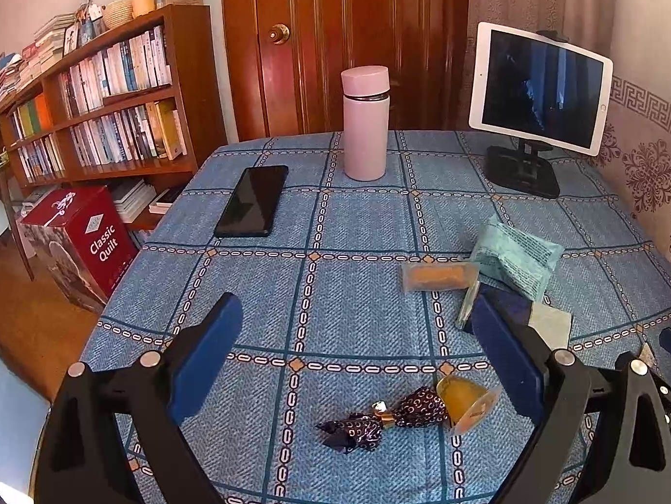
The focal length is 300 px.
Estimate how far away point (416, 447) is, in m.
0.167
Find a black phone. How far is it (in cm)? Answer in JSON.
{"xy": [253, 200], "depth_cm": 40.2}
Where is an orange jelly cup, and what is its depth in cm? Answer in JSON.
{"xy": [464, 401], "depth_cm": 17.0}
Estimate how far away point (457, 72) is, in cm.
88.9
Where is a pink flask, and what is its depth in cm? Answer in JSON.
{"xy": [365, 122], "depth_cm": 39.6}
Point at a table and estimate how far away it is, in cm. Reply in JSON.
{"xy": [357, 235], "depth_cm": 35.5}
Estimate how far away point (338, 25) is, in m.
0.833
